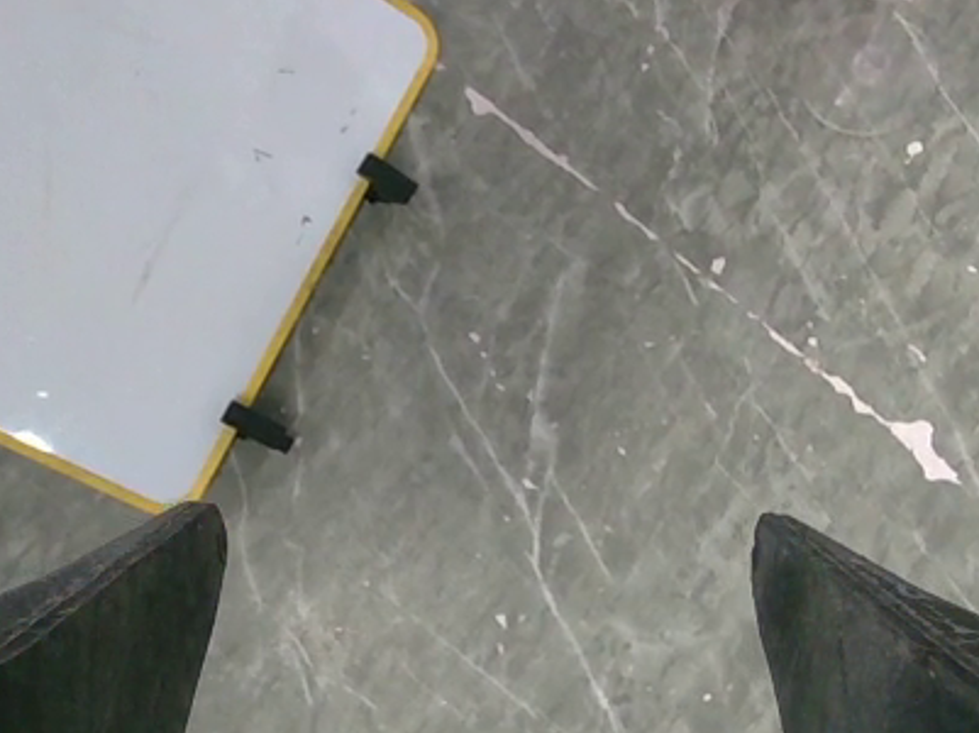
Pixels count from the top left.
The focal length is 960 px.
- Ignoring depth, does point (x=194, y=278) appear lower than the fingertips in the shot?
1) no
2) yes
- 1
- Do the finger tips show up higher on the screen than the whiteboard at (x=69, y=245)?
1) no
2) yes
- 1
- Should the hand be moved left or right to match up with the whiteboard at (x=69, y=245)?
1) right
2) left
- 2
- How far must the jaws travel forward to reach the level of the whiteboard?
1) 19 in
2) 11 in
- 2
